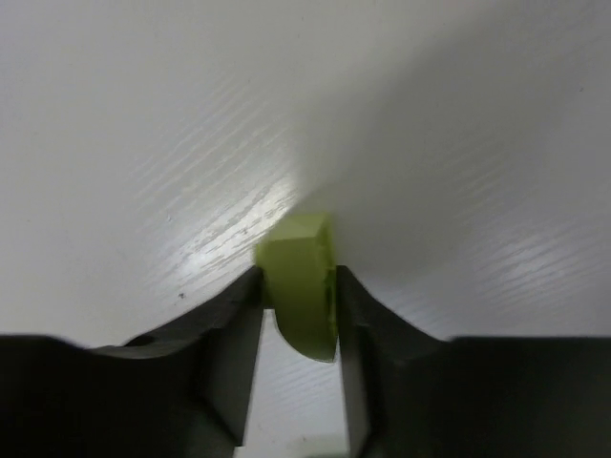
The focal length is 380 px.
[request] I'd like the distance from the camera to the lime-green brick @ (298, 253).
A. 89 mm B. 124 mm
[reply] B
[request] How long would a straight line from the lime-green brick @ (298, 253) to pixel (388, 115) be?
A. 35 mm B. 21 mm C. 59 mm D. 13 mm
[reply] C
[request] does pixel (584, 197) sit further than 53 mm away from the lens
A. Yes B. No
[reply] A
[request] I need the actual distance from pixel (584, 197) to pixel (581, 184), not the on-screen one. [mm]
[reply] 5 mm
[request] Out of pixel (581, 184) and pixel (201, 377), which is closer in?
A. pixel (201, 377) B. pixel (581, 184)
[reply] A
